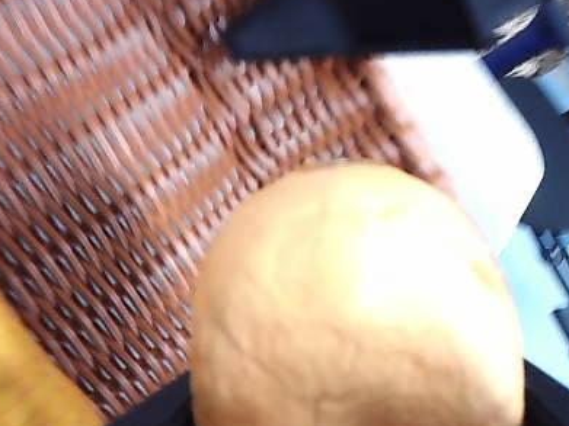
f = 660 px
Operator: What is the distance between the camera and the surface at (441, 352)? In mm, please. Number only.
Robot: 91
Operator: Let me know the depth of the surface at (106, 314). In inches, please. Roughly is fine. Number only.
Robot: 10
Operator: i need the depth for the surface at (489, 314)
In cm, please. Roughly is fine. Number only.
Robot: 10
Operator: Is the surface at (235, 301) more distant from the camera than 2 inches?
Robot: Yes
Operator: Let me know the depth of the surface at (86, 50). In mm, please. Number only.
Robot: 260
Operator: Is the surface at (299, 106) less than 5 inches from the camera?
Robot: No
